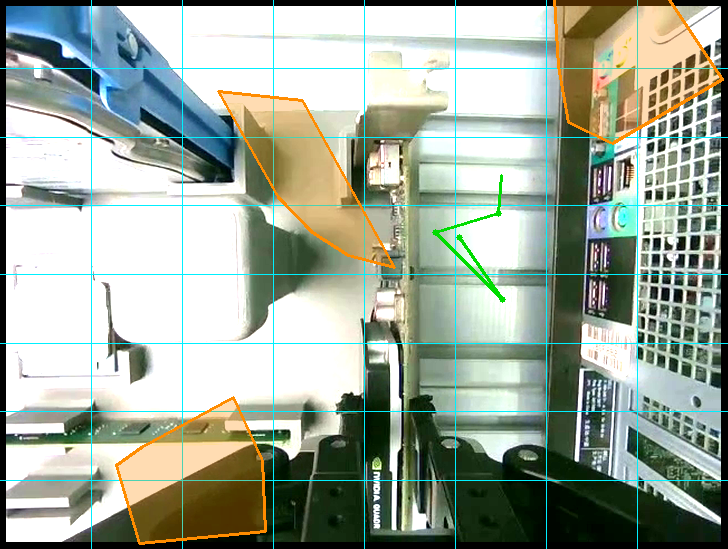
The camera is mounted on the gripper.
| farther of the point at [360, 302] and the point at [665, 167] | the point at [360, 302] |
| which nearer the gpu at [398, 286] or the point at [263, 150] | the gpu at [398, 286] |
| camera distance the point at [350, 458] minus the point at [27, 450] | -10.4 cm |
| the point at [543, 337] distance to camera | 23.6 cm |
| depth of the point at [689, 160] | 15.1 cm |
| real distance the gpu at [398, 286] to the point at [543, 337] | 11.6 cm |
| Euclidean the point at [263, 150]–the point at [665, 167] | 17.0 cm |
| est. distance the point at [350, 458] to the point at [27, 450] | 19.1 cm |
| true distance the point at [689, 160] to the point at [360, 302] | 14.9 cm |
